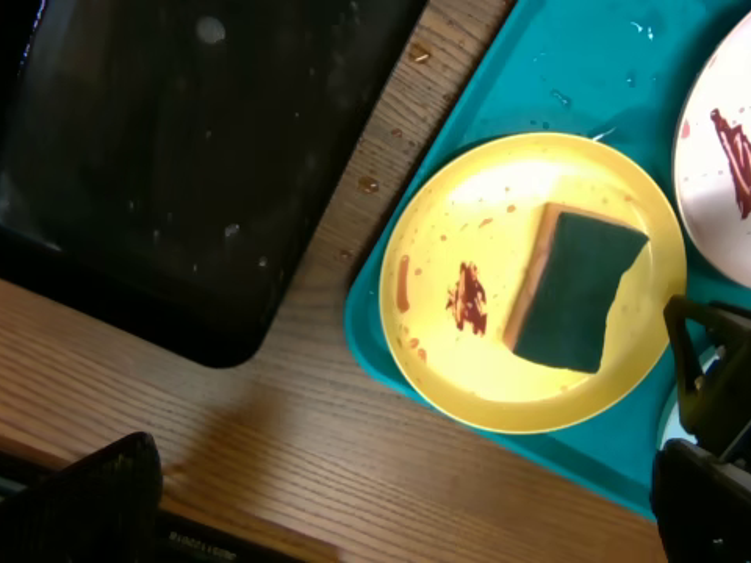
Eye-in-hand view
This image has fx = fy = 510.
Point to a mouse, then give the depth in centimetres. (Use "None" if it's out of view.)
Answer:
None
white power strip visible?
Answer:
No.
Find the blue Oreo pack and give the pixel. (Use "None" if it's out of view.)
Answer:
None
